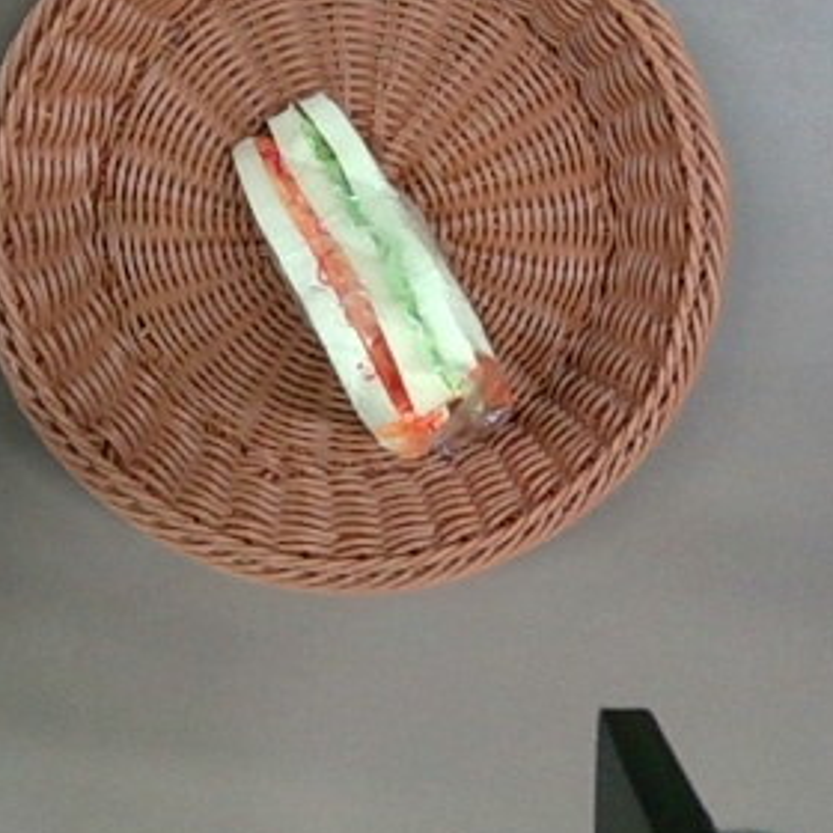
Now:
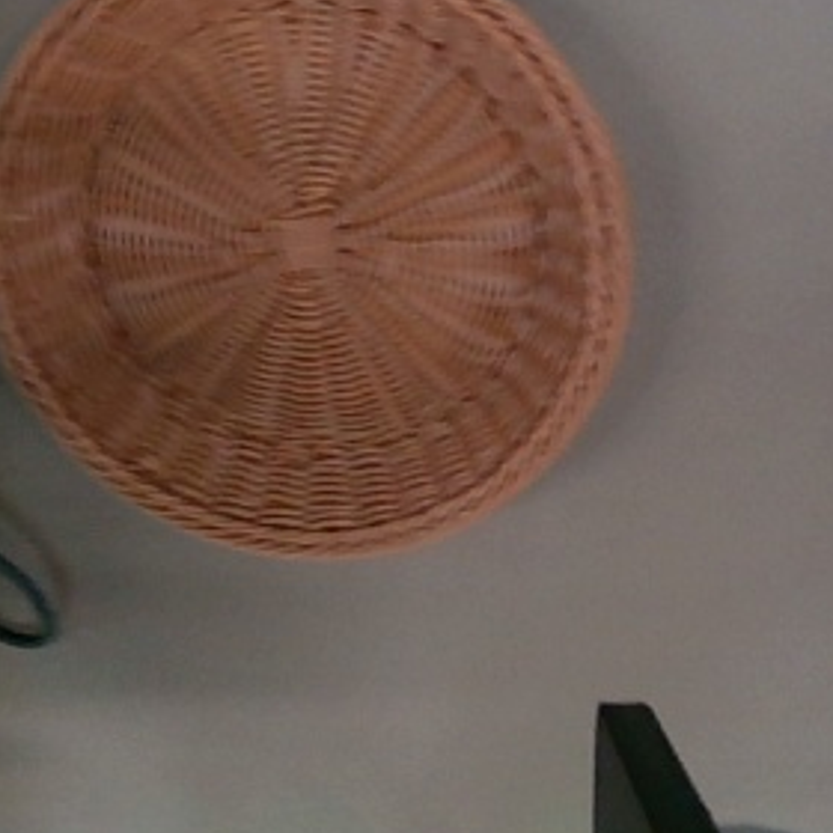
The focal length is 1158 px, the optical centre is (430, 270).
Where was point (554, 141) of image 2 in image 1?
[657, 174]
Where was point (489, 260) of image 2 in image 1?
[546, 290]
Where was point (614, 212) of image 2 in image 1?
[715, 259]
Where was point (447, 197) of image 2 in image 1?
[519, 212]
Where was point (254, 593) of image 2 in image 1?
[164, 623]
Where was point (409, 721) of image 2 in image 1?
[301, 807]
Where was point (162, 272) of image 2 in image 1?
[176, 222]
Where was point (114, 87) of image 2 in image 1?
[188, 0]
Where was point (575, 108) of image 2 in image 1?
[704, 139]
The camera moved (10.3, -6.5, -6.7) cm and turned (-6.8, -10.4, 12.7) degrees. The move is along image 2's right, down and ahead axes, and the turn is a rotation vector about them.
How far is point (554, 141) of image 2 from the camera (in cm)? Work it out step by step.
In image 1: (657, 174)
Lens distortion: small
With the camera's turn undone = (657, 174) rotated by (6.8, 10.4, -12.7) degrees = (846, -51)
Disparity in x = 846 - 554 = 292 px
Pixels from centre = 846 - 430 = 416 px
Depth = (focal length · move right - pixels from centre · move ahead) / disparity = (1158 · 10.3 - 416 · (-6.7)) / 292 = (11927.4 - (-2787.2)) / 292 = 14714.6 / 292 = 50.4 cm
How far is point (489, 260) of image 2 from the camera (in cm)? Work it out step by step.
In image 1: (546, 290)
Lens distortion: small
With the camera's turn undone = (546, 290) rotated by (6.8, 10.4, -12.7) degrees = (751, 100)
Disparity in x = 751 - 489 = 262 px
Pixels from centre = 751 - 430 = 321 px
Depth = (focal length · move right - pixels from centre · move ahead) / disparity = (1158 · 10.3 - 321 · (-6.7)) / 262 = (11927.4 - (-2150.7)) / 262 = 14078.1 / 262 = 53.7 cm
